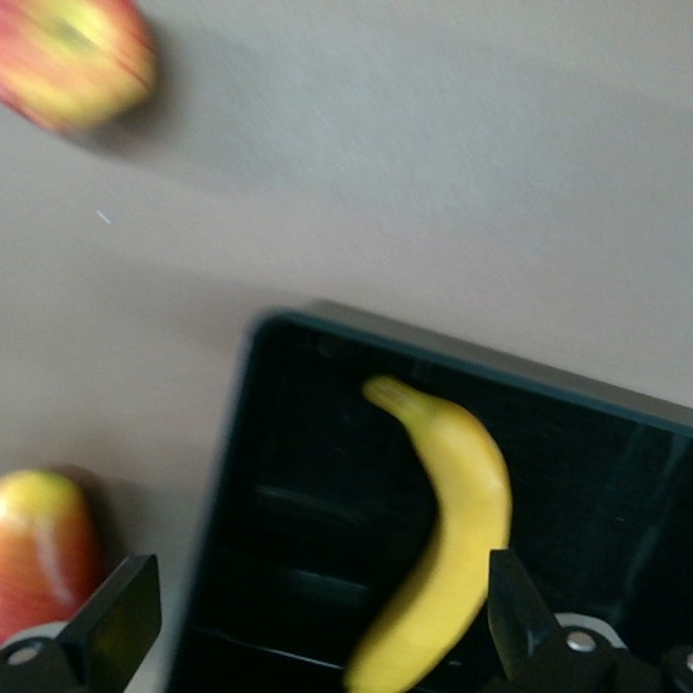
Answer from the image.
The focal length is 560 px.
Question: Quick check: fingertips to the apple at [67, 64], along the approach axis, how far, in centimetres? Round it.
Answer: 10 centimetres

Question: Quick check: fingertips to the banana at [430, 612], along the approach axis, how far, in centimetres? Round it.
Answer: 12 centimetres

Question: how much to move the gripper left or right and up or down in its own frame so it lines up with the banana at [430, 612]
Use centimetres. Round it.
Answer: 5 centimetres to the right / 9 centimetres down

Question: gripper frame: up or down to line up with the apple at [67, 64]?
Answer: up

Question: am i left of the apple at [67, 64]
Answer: nope

